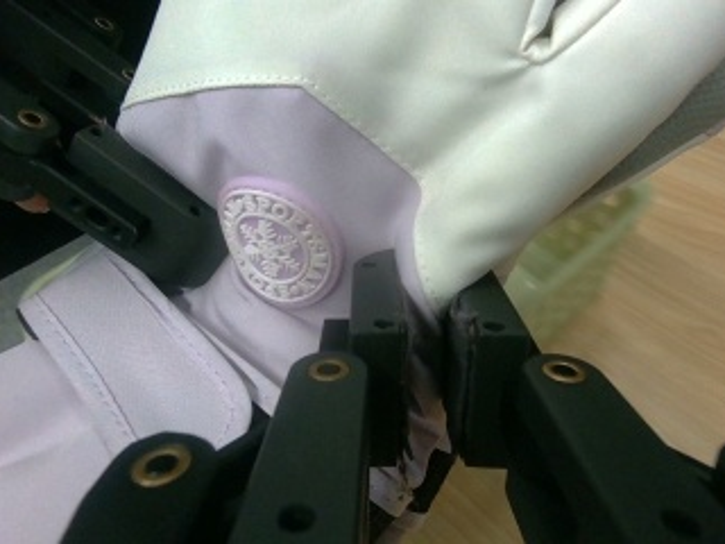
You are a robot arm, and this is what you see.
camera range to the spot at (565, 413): 2.4 in
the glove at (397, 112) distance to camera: 3.2 in
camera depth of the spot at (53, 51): 5.2 in
